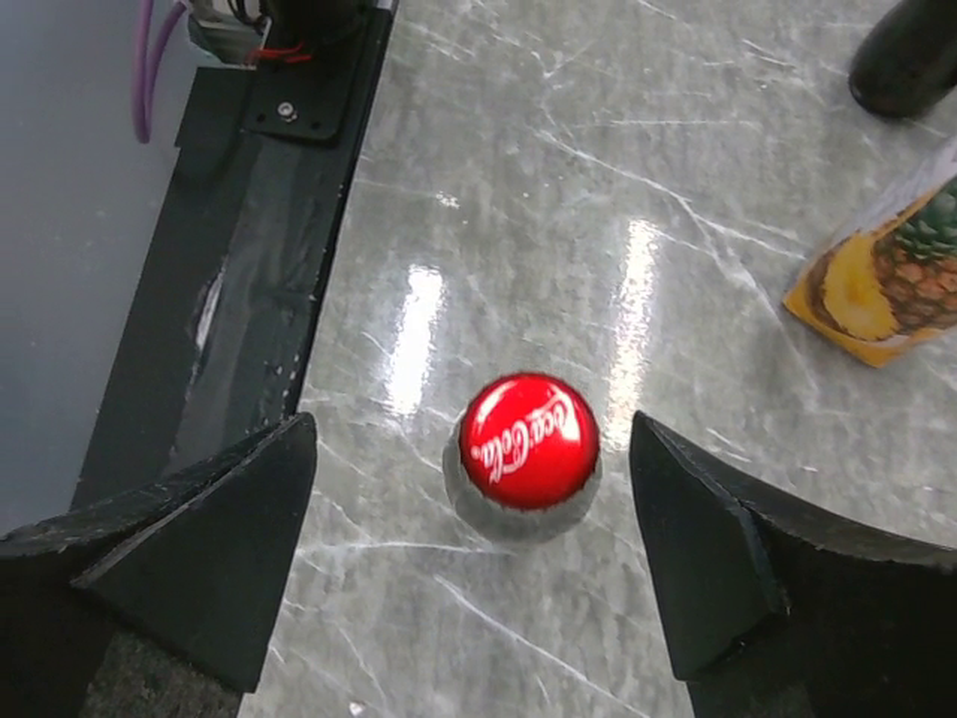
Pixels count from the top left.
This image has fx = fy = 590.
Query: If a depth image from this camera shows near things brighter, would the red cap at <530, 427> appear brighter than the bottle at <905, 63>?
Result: Yes.
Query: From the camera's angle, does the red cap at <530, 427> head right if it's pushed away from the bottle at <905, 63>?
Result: No.
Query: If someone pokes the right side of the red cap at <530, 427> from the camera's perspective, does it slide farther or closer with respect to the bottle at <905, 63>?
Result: Farther.
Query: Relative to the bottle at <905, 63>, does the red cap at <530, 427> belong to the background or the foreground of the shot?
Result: The foreground.
